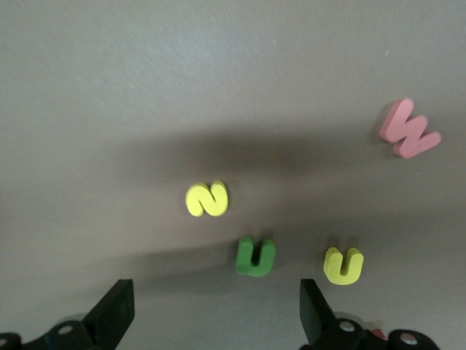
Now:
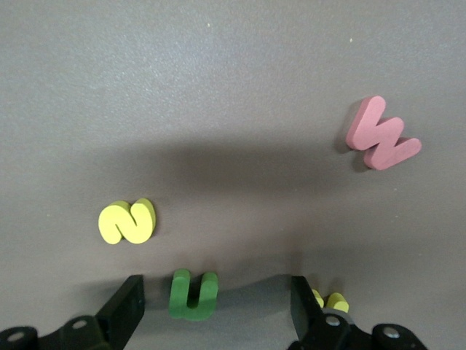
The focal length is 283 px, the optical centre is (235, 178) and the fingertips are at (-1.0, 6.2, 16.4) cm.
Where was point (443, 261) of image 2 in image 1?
[455, 231]
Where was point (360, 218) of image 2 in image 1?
[389, 196]
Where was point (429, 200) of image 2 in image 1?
[446, 182]
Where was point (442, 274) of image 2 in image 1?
[453, 242]
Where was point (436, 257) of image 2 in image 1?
[449, 228]
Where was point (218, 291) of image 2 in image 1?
[275, 253]
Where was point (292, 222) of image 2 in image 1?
[334, 199]
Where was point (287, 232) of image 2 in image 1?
[330, 206]
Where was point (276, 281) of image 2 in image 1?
[320, 245]
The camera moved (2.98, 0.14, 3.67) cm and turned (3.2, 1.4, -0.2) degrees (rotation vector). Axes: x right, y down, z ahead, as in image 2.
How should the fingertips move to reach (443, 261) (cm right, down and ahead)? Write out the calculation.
In image 1: (455, 231)
Lens distortion: small
With the camera's turn undone = (455, 231) rotated by (-3.2, -1.4, 0.2) degrees = (446, 247)
Shift in y = 247 - 261 = -14 px
Pixels from centre = 247 - 178 = 69 px
Depth = (focal length * move down - pixels from centre * move ahead) / shift = (283 * 0.14 - 69 * 3.67) / (-14) = (39.62 - 253.23) / (-14) = -213.61 / (-14) = 15.3 cm
Right of the camera = (x - centre x) * depth / focal length = (443 - 235) * 15.3 / 283 = 11.2 cm
Down from the camera = (y - centre y) * depth / focal length = (261 - 178) * 15.3 / 283 = 4.5 cm
From the fingertips = (right, down, depth) - fingertips = (11.2, 4.5, 15.3) - (-1.0, 6.2, 16.4) = (12.2, -1.7, -1.1) cm
Would closing now pinch that exact spot? no
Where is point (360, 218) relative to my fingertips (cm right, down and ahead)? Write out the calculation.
In image 1: (389, 196)
Lens distortion: small
With the camera's turn undone = (389, 196) rotated by (-3.2, -1.4, 0.2) degrees = (381, 212)
Shift in x = 381 - 360 = 21 px
Pixels from centre = 381 - 235 = 146 px
Depth = (focal length * move right - pixels from centre * move ahead) / shift = (283 * 2.98 - 146 * 3.67) / 21 = (843.34 - 535.82) / 21 = 307.52 / 21 = 14.6 cm
Right of the camera = (x - centre x) * depth / focal length = (360 - 235) * 14.6 / 283 = 6.4 cm
Down from the camera = (y - centre y) * depth / focal length = (218 - 178) * 14.6 / 283 = 2.1 cm
From the fingertips = (right, down, depth) - fingertips = (6.4, 2.1, 14.6) - (-1.0, 6.2, 16.4) = (7.4, -4.1, -1.8) cm
Would closing now pinch that exact spot? no
